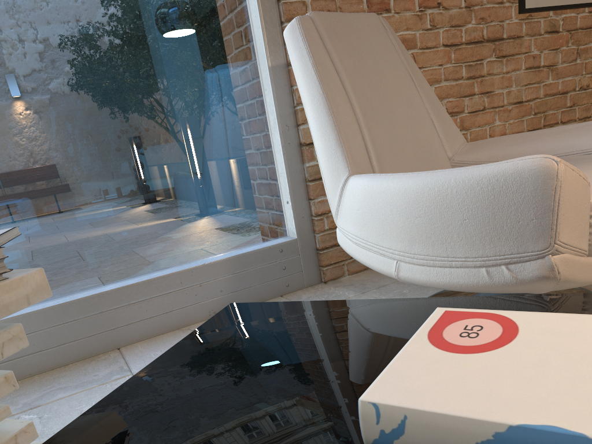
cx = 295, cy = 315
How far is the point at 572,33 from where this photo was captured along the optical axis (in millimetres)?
2567

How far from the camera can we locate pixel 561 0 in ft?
8.05

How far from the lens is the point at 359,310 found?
0.89m

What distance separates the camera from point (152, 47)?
5.85 ft

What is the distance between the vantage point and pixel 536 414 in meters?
0.43

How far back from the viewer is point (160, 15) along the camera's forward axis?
177cm

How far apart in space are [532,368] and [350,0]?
77.3 inches

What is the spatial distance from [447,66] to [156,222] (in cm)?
147

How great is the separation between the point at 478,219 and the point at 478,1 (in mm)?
1773

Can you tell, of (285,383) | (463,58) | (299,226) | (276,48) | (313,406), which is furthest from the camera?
(463,58)

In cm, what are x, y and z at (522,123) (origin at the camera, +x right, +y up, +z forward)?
(115, 98, 255)

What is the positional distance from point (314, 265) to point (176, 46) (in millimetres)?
995

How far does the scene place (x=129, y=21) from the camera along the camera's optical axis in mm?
1731

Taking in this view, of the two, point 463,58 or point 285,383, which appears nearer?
point 285,383

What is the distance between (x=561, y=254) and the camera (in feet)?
3.21

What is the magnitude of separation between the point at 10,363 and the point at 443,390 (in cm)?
170

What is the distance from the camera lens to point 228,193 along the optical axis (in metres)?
2.03

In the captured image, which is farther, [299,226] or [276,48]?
[299,226]

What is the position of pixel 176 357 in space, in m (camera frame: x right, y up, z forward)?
(-0.20, -0.07, 0.83)

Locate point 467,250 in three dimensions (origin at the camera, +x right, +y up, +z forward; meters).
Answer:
(0.37, 0.14, 1.08)

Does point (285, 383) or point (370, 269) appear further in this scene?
point (370, 269)

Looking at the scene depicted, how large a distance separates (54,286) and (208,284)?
0.56 metres

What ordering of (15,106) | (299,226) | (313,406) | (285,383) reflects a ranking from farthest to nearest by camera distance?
1. (299,226)
2. (15,106)
3. (285,383)
4. (313,406)
